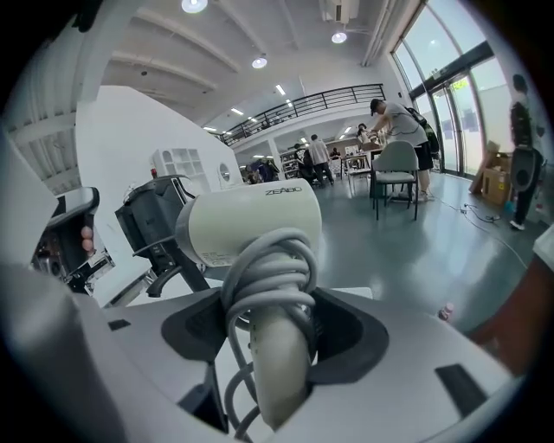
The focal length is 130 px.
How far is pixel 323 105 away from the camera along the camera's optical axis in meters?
3.735

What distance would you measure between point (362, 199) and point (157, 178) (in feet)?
8.483

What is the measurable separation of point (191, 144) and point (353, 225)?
3376 mm

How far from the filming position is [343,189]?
2692 mm

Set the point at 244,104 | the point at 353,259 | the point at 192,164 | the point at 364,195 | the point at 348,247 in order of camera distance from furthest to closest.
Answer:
the point at 244,104 → the point at 192,164 → the point at 364,195 → the point at 348,247 → the point at 353,259

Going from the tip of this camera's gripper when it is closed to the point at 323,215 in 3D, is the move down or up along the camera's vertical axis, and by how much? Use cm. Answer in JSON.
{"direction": "up", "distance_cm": 17.5}

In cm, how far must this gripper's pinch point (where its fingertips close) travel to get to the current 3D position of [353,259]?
95.9

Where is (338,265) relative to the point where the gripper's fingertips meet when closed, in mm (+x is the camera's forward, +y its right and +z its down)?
(746, 455, 241)

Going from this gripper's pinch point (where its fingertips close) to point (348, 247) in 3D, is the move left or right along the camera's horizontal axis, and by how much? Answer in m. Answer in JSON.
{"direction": "right", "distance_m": 0.611}

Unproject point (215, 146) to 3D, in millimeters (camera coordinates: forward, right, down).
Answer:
(3070, -1637, -2116)

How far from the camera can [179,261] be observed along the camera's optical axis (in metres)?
0.216

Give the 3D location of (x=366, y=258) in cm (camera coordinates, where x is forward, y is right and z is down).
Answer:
(80.3, 65.4, 24.6)

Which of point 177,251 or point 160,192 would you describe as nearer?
point 177,251

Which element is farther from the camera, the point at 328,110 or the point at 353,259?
the point at 328,110

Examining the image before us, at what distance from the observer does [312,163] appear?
3.285 metres

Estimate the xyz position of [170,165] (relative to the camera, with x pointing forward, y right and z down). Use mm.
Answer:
(1782, -1817, -1011)

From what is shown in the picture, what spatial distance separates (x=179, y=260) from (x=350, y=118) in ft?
19.816

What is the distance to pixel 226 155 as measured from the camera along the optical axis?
139.52 inches

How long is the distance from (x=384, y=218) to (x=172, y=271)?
1645mm

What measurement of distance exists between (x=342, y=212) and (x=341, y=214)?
67 mm

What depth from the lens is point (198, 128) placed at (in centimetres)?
252.0

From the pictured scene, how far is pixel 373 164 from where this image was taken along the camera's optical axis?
1004 mm

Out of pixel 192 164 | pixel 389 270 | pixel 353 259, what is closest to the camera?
pixel 389 270

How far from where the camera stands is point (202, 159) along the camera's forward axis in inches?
103.66

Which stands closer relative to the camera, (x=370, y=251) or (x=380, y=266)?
(x=380, y=266)

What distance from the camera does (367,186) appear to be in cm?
239.4

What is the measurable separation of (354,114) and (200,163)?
516.8 centimetres
